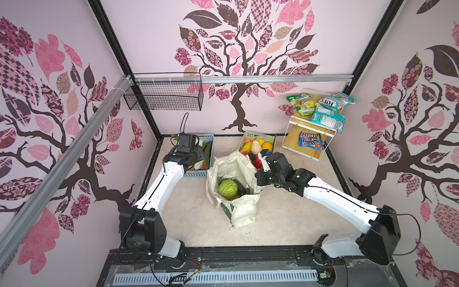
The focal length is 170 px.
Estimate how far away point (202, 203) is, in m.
0.925
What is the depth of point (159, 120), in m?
1.301
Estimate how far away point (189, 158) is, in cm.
61.1
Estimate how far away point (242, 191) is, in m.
0.885
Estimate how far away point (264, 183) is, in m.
0.707
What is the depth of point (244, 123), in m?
1.213
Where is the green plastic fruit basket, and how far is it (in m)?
(265, 137), 1.128 m
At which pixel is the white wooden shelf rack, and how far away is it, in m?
(303, 135), 0.983 m
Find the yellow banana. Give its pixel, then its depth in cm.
(247, 147), 109.6 cm
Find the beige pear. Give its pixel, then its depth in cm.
(256, 147), 104.9 cm
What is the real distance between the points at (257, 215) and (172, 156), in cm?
53.5
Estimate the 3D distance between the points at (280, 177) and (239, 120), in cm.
68.7
